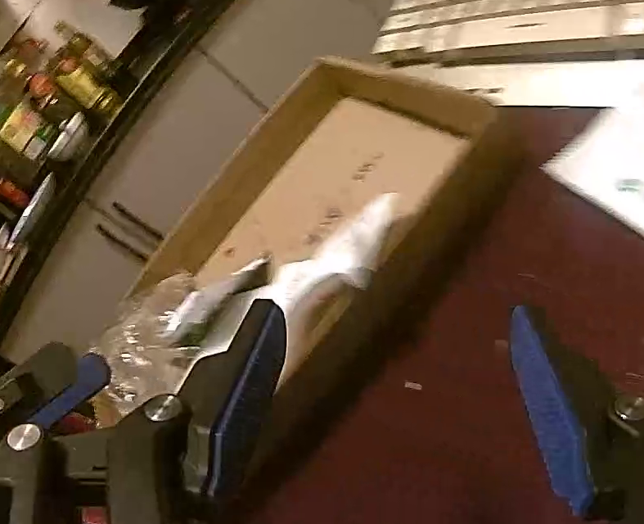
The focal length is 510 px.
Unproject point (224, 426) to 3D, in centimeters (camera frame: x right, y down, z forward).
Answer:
(-1.7, 2.8, 8.0)

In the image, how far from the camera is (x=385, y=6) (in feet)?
3.55

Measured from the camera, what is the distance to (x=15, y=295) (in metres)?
0.84

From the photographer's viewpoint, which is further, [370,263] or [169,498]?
[370,263]

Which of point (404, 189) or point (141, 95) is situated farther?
point (141, 95)

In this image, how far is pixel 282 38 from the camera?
0.97 meters

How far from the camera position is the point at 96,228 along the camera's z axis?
882mm

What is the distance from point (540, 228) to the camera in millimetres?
194

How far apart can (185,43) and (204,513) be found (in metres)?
0.96

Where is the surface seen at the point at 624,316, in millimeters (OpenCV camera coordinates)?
(102, 22, 150)

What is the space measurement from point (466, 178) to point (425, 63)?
127 mm

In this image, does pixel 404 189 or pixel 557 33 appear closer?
pixel 557 33

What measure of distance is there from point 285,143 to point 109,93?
0.91 m

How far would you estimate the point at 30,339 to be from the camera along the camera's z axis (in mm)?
865

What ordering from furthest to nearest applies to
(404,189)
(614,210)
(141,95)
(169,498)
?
1. (141,95)
2. (404,189)
3. (614,210)
4. (169,498)

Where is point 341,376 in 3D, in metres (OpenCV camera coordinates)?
(0.008, 0.051, 0.221)

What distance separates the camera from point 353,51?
106.5 cm

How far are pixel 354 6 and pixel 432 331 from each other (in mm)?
1032

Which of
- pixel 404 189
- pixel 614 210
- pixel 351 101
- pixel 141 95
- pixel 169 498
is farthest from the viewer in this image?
pixel 141 95

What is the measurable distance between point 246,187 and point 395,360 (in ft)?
0.66

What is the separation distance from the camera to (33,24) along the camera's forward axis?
1063mm

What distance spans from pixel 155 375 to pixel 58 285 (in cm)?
71.4

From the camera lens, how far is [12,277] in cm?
84.5
